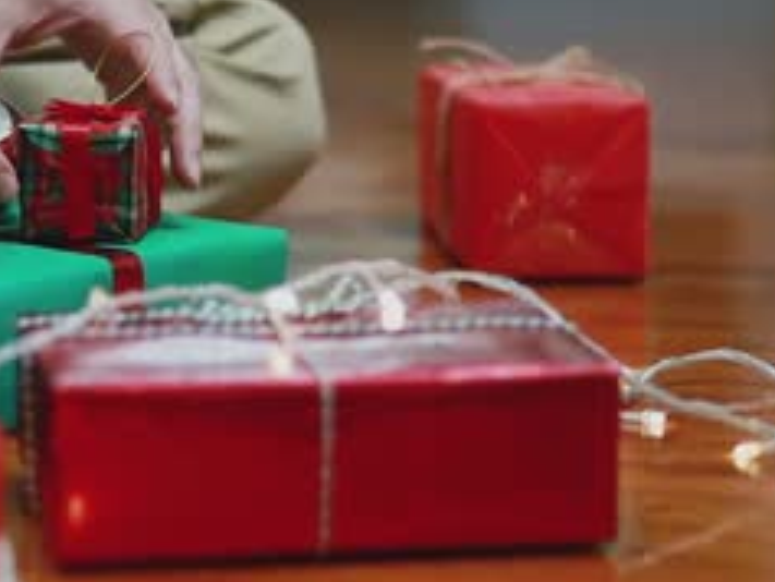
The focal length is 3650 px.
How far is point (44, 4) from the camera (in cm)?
174.0
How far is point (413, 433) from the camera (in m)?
1.363
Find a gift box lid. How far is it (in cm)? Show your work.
Position in the image: (322, 348)
Opposite edges: (40, 361), (609, 361)
Size in pixels = 609 - 40 = 569 px
True size ≈ 21.5 cm
Depth = focal length · true size / size in pixels = 3650 · 21.5 / 569 = 137.9 cm
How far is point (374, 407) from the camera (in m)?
1.355
